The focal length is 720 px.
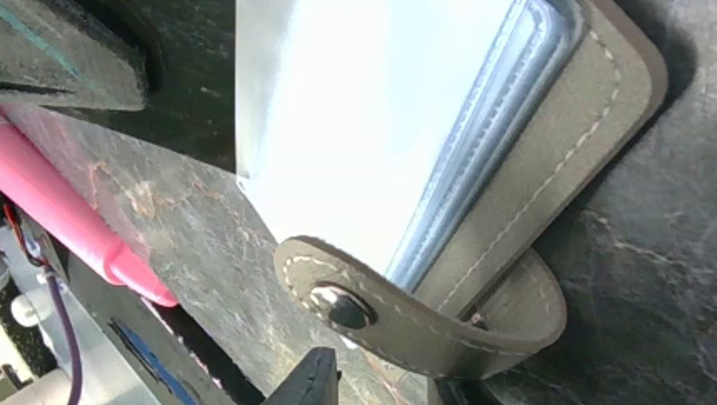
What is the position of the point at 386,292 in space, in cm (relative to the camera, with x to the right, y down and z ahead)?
(0.4, 1.2, 9.7)

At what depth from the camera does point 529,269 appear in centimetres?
11.0

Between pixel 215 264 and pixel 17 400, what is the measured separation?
2.848 feet

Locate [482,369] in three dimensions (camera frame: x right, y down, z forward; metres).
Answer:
(0.019, 0.025, 0.106)

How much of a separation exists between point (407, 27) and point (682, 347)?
2.30 inches

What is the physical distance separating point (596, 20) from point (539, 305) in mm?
45

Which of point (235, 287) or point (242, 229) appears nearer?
point (242, 229)

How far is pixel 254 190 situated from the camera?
169 mm

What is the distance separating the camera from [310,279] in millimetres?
104

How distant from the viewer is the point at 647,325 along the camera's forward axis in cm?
9.9

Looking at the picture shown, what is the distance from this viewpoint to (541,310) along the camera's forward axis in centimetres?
10.7

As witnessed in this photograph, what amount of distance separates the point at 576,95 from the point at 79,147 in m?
0.278

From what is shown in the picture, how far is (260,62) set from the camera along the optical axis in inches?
5.43

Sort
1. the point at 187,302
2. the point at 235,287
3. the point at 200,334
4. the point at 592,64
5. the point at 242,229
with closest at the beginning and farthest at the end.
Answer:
the point at 592,64 → the point at 242,229 → the point at 235,287 → the point at 187,302 → the point at 200,334

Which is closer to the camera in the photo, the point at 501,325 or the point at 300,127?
the point at 501,325

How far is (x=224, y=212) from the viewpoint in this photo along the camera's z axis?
0.700 feet

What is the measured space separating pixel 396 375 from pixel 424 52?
0.303ft

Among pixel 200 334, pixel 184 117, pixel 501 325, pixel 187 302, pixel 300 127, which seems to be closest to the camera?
pixel 501 325

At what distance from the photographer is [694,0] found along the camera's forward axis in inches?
2.95

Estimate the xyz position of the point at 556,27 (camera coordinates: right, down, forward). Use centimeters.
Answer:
(2.3, -2.0, 8.4)

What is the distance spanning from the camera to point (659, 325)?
0.097m

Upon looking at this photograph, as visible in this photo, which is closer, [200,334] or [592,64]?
[592,64]

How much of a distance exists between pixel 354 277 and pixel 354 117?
3.5 cm
